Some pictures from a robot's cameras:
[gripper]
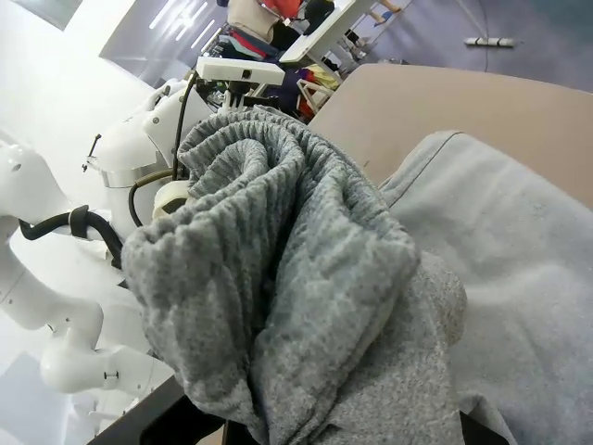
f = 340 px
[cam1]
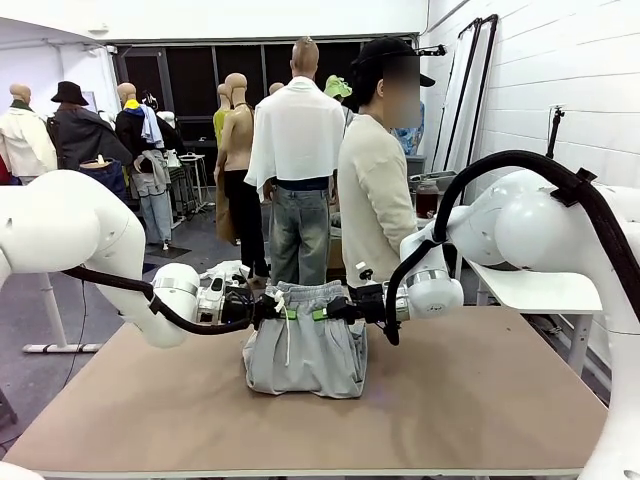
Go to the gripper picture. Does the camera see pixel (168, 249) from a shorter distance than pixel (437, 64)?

yes

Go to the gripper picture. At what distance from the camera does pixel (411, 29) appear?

Close to 279.5 cm.

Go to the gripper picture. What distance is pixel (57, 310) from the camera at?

Somewhere near 61.4 cm.

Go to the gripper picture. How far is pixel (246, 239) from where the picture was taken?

Close to 10.0 cm.

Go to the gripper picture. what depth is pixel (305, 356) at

Roughly 8.6 cm.

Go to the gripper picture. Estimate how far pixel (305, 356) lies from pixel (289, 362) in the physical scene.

Straight line: 0.5 cm.

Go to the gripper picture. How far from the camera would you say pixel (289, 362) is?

Approximately 8.8 cm.

